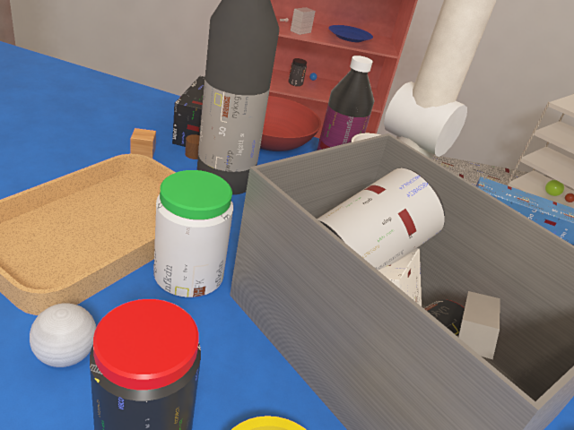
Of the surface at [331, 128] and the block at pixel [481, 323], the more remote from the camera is the surface at [331, 128].
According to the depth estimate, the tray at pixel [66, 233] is 60.9 centimeters from the camera.
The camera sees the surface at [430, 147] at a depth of 74.1 centimeters.
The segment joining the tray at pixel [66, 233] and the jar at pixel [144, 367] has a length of 34.6 centimeters.
